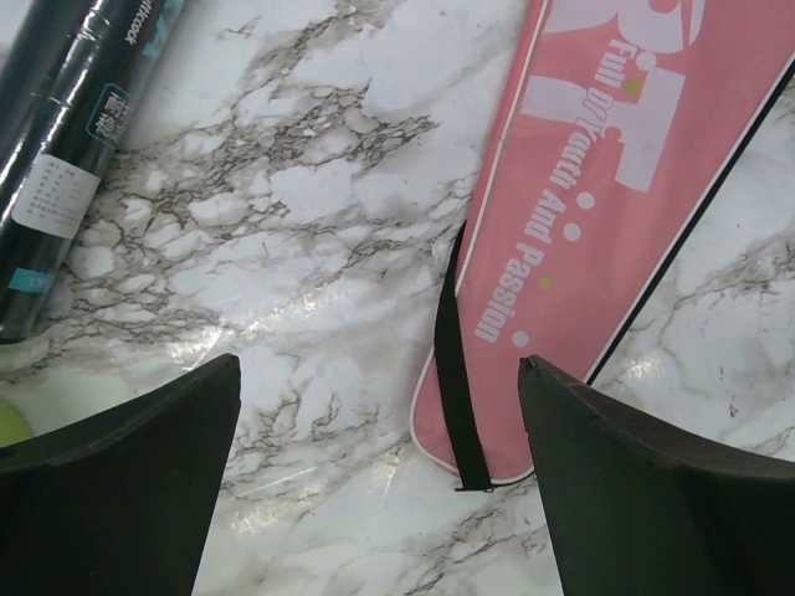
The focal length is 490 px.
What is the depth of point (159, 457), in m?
0.098
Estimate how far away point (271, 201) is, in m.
0.341
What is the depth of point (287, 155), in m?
0.342
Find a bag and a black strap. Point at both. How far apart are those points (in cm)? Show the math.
Bag: at (634, 106), depth ≈ 32.3 cm
Black strap: at (449, 344), depth ≈ 31.4 cm
Difference across the image ≈ 20.2 cm
Depth difference = 32.3 - 31.4 = 0.9 cm
Total distance = √(difference across the image² + depth difference²) = √(20.2² + 0.9²) = 20.2 cm
